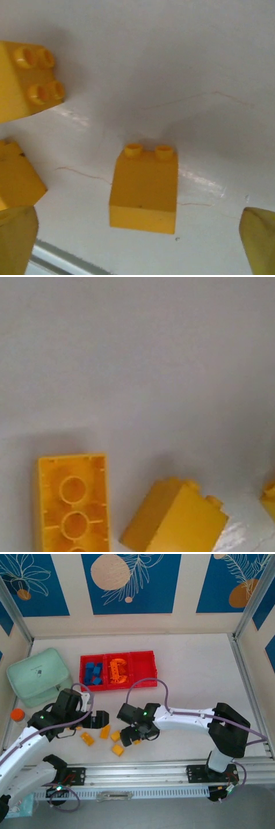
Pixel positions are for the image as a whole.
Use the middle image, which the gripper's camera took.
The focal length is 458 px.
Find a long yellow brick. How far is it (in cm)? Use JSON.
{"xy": [73, 525], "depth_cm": 20.5}
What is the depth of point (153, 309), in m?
0.25
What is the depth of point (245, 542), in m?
0.27
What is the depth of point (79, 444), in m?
0.23
